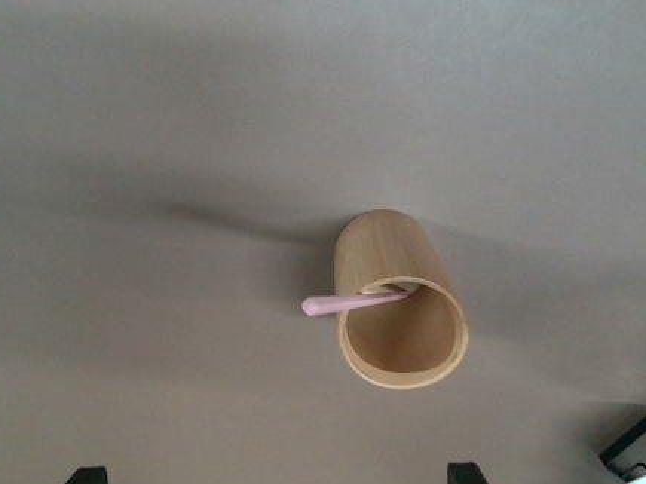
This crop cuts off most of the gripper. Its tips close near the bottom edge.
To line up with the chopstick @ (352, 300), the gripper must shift right.
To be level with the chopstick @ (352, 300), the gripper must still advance 7in.
